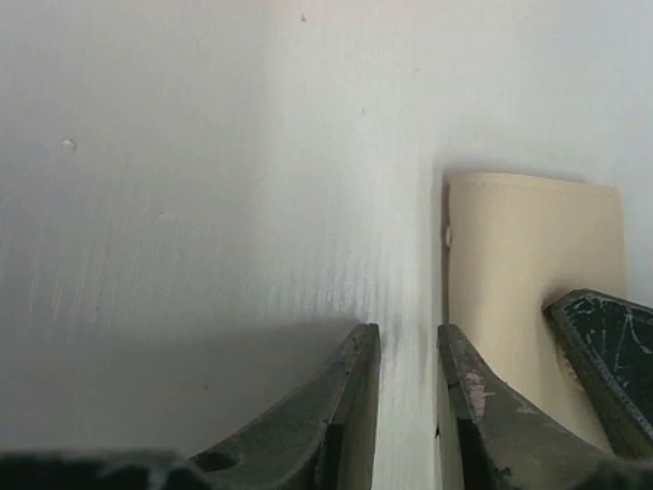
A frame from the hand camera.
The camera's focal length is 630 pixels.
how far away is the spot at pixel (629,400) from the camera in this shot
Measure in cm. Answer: roughly 15.9 centimeters
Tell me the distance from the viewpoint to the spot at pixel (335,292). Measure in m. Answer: roughly 0.148 meters
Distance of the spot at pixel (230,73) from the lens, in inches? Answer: roughly 5.4 inches
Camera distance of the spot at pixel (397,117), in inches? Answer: roughly 6.3 inches
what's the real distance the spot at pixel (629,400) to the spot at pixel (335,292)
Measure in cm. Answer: roughly 8.6 centimeters
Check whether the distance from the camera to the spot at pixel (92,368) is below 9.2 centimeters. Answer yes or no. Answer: no
